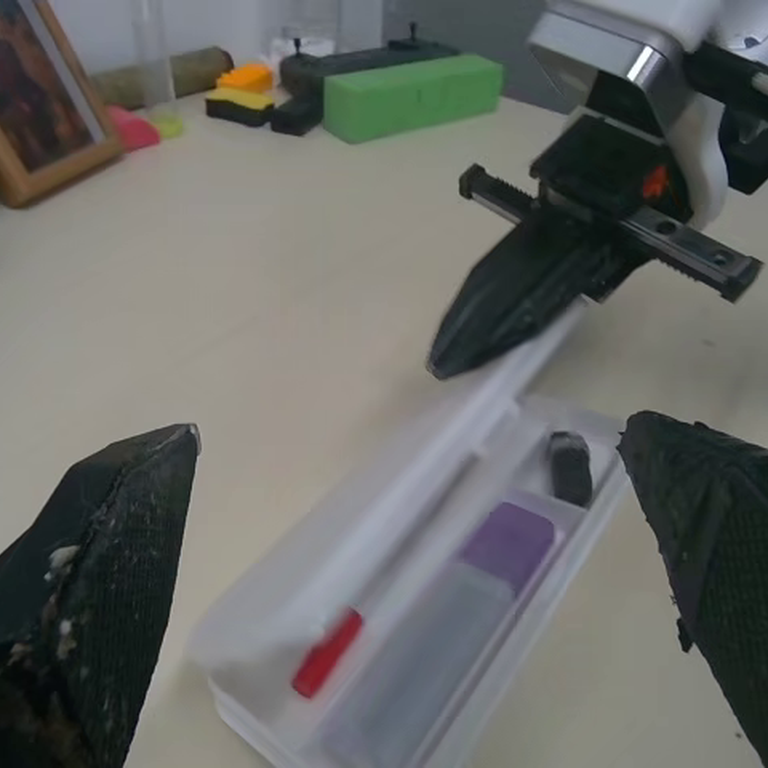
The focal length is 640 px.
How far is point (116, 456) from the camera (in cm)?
8.1
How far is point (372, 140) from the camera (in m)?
0.65
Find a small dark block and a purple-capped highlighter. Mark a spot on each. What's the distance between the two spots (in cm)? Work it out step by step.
Small dark block: pixel (570, 468), depth ≈ 27.3 cm
Purple-capped highlighter: pixel (498, 543), depth ≈ 25.9 cm
Difference in the image plane ≈ 4.5 cm
Depth difference = 27.3 - 25.9 = 1.4 cm
Distance = sqrt(difference in the image plane^2 + depth difference^2) = sqrt(4.5^2 + 1.4^2) = 4.7 cm
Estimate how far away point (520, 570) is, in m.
0.25
